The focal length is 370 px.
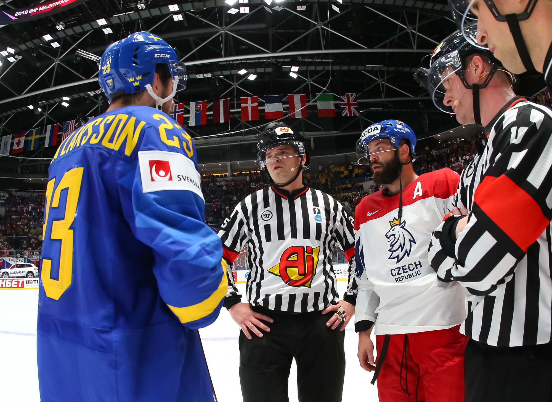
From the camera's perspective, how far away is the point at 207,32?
11.7 m

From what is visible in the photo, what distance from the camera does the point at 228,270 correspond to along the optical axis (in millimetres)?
1965

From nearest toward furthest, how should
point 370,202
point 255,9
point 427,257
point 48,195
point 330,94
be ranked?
point 48,195 < point 427,257 < point 370,202 < point 255,9 < point 330,94

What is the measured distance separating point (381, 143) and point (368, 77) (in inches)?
596

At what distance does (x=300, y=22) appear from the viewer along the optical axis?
12328mm

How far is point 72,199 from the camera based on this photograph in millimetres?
1004

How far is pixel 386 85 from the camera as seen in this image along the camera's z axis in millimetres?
16484

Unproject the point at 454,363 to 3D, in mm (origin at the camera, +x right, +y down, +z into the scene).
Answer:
(751, 683, 1556)

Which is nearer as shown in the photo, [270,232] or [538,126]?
[538,126]

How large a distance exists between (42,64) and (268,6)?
8.13m

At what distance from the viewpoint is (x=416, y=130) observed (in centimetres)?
1869

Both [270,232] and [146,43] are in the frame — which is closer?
[146,43]

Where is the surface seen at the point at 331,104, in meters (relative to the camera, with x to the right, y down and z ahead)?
(2.08, -3.60, 13.84)

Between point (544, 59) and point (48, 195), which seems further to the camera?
point (48, 195)

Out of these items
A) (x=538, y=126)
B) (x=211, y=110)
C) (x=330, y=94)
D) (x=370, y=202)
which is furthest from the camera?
(x=211, y=110)

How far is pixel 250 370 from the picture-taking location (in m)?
1.86

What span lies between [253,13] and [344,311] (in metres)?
11.9

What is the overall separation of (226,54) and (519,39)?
14174 mm

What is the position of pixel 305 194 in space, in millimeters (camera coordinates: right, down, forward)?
(177, -41, 2230)

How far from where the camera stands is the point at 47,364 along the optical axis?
1.00 metres

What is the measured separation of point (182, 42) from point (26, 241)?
10015 mm

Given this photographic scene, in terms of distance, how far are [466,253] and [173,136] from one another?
852 mm

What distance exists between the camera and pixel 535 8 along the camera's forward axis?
0.68m
